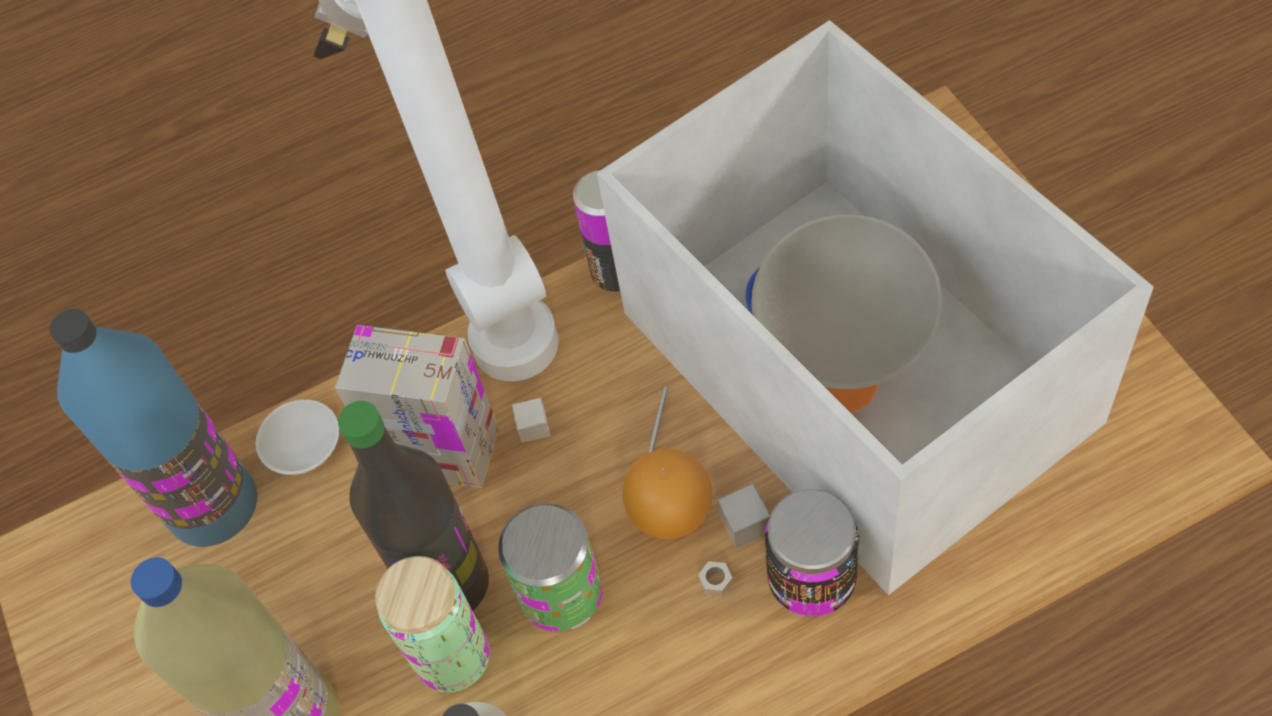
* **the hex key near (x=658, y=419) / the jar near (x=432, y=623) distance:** 1 foot
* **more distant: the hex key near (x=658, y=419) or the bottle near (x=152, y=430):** the hex key
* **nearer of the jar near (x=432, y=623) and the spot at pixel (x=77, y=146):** the jar near (x=432, y=623)
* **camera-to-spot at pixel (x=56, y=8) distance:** 9 feet
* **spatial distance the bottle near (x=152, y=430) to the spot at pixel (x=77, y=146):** 5 feet
